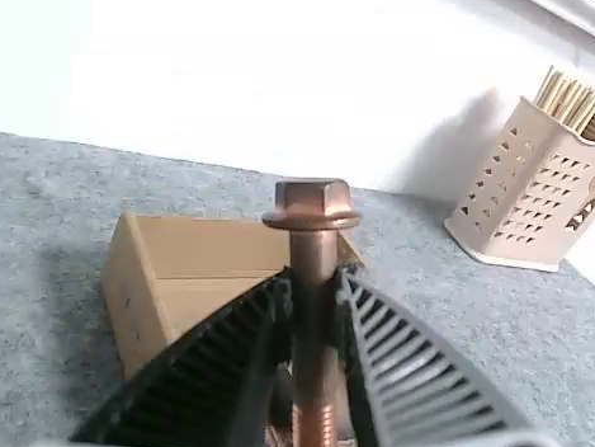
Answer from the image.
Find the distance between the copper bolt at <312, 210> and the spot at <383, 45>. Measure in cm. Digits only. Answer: 46.4
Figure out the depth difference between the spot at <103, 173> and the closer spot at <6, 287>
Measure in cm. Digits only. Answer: 13.4
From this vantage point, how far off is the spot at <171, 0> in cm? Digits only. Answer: 43.9
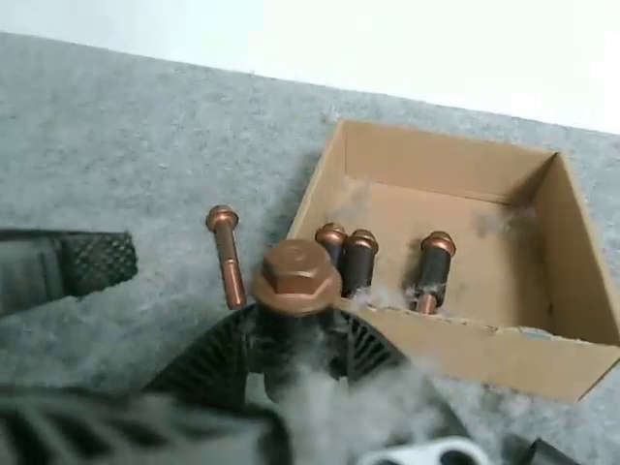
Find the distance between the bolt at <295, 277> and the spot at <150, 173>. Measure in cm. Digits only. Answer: 27.2
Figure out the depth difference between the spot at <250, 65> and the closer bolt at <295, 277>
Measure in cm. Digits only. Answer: 38.5
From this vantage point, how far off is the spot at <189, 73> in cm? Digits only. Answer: 48.6
